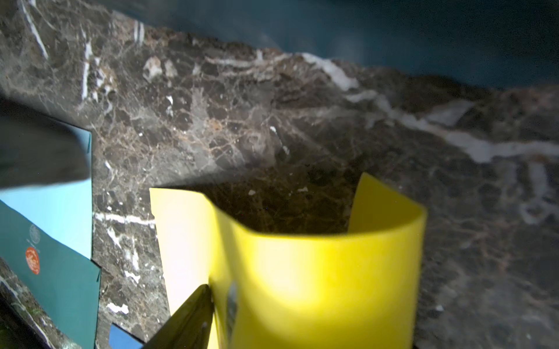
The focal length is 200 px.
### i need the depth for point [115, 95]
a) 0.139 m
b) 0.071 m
a) 0.139 m

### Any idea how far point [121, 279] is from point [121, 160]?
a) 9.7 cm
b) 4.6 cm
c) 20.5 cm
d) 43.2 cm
a) 9.7 cm

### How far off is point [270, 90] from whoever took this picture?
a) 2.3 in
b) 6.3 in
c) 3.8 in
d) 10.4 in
c) 3.8 in

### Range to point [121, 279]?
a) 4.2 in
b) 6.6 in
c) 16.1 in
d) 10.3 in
b) 6.6 in

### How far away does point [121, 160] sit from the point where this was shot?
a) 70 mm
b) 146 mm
b) 146 mm

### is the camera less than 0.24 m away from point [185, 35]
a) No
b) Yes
b) Yes

